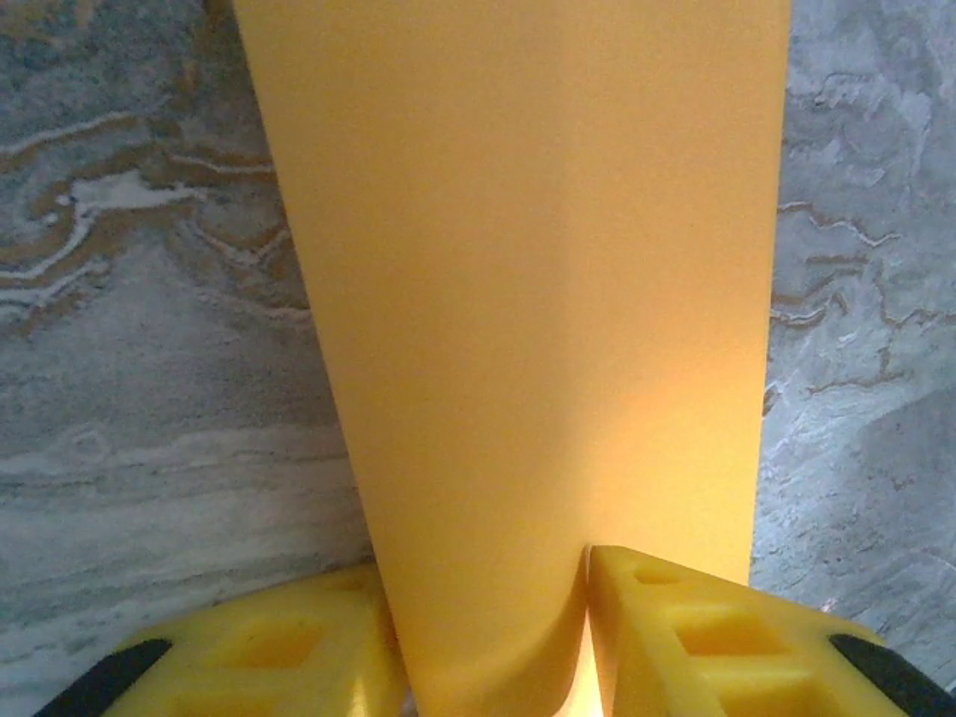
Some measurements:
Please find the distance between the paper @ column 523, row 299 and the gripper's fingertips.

Something like 47mm.

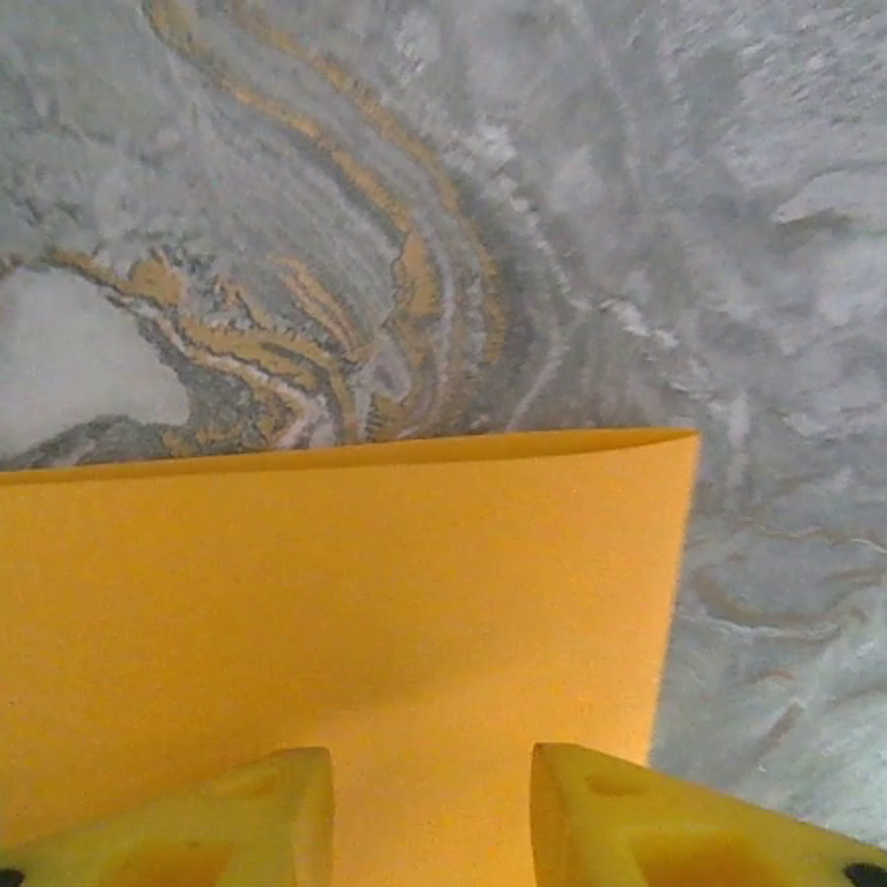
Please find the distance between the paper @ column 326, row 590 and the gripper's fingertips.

Something like 26mm.

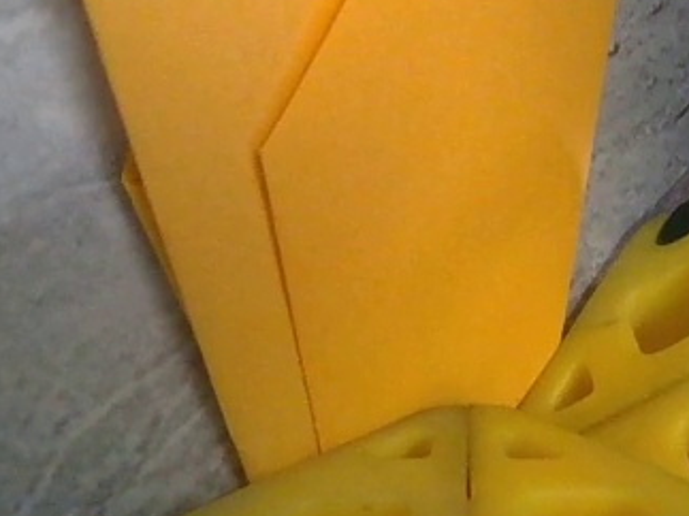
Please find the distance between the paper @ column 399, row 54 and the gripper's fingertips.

Something like 46mm.

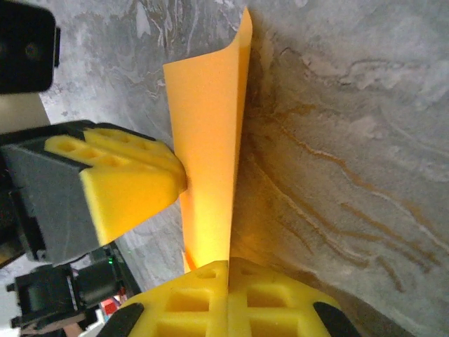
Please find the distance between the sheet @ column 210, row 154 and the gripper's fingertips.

Something like 46mm.

